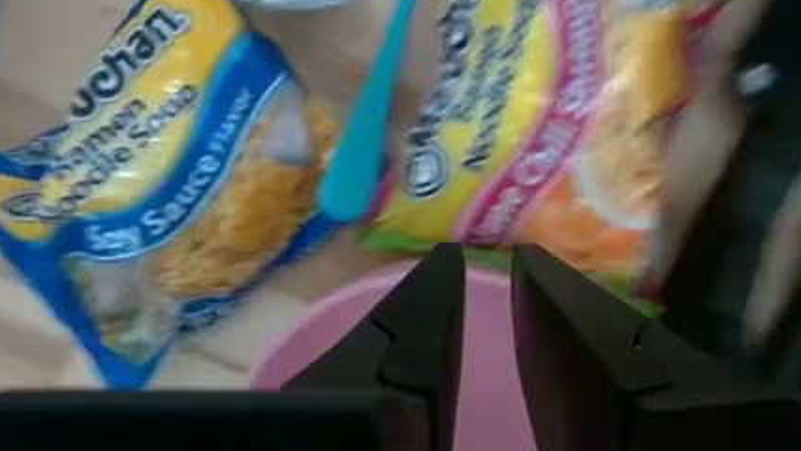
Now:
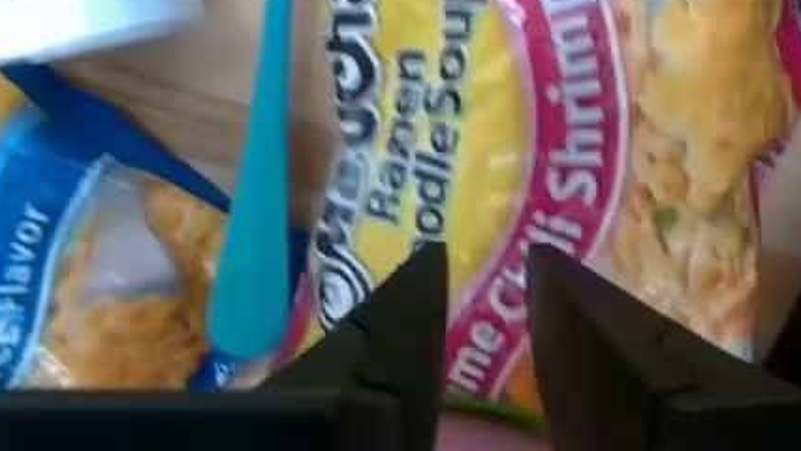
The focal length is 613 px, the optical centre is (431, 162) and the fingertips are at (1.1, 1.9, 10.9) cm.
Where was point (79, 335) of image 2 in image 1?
[248, 179]
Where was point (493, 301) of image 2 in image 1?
[521, 169]
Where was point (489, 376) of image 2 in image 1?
[510, 222]
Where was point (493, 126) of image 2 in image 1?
[536, 67]
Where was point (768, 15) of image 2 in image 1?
[676, 33]
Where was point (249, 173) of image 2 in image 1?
[363, 101]
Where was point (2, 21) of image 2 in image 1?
out of view
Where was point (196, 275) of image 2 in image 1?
[317, 162]
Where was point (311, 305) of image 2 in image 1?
[396, 182]
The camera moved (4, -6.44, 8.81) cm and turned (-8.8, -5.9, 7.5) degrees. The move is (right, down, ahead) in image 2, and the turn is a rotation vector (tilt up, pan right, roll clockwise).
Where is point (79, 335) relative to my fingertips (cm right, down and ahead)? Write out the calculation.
In image 1: (248, 179)
Lens distortion: small
Without the rotation = (248, 179) rotated by (8.8, 5.9, -7.5) degrees = (312, 105)
Shift in x = 312 - 79 = 233 px
Pixels from centre = 312 - 431 = -119 px
Depth = (focal length * move right - pixels from centre * move ahead) / shift = (613 * 4 - (-119) * 8.81) / 233 = (2452 - (-1048.39)) / 233 = 3500.39 / 233 = 15.0 cm
Right of the camera = (x - centre x) * depth / focal length = (79 - 431) * 15.0 / 613 = -8.6 cm
Down from the camera = (y - centre y) * depth / focal length = (335 - 162) * 15.0 / 613 = 4.2 cm
From the fingertips = (right, down, depth) - fingertips = (-8.6, 4.2, 15.0) - (1.1, 1.9, 10.9) = (-9.7, 2.3, 4.1) cm
Between the fingers? no
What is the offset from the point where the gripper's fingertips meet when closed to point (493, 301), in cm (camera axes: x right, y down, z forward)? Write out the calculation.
In image 1: (521, 169)
Lens distortion: small
Without the rotation = (521, 169) rotated by (8.8, 5.9, -7.5) degrees = (582, 57)
Shift in y = 57 - 301 = -244 px
Pixels from centre = 57 - 162 = -105 px
Depth = (focal length * move down - pixels from centre * move ahead) / shift = (613 * (-6.44) - (-105) * 8.81) / (-244) = (-3947.72 - (-925.05)) / (-244) = -3022.67 / (-244) = 12.4 cm
Right of the camera = (x - centre x) * depth / focal length = (493 - 431) * 12.4 / 613 = 1.3 cm
Down from the camera = (y - centre y) * depth / focal length = (301 - 162) * 12.4 / 613 = 2.8 cm
From the fingertips = (right, down, depth) - fingertips = (1.3, 2.8, 12.4) - (1.1, 1.9, 10.9) = (0.2, 0.9, 1.5) cm
Between the fingers? maybe
